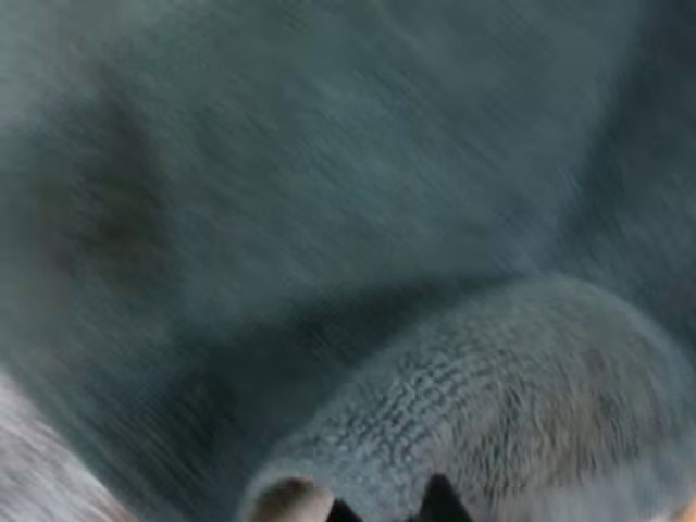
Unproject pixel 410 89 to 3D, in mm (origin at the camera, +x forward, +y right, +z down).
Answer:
(141, 10, -39)

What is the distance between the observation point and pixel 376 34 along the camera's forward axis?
0.14 metres

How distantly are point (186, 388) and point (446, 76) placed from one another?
0.275 ft

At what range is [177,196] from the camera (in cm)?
12.6

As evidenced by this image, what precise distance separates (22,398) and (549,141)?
120mm

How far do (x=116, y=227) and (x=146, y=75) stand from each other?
0.03m

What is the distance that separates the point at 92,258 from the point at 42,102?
0.03 m

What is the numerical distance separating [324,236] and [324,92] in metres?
0.03

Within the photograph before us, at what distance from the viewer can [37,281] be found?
0.12m

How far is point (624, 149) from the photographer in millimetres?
153

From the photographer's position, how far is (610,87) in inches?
6.05

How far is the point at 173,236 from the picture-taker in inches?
4.95

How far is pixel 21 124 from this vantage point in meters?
0.11

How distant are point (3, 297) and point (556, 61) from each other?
12.3 cm

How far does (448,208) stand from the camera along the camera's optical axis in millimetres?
141

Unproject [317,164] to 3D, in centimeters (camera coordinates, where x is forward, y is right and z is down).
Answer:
(13.4, -0.9, -2.2)

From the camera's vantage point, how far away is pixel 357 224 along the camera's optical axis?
13.5cm

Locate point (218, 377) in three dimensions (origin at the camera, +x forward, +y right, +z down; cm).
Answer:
(12.3, -2.7, 1.9)
